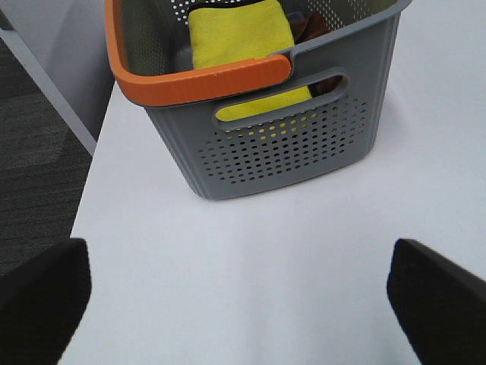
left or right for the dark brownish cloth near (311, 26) Right.
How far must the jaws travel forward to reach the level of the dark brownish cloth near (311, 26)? 42.9 centimetres.
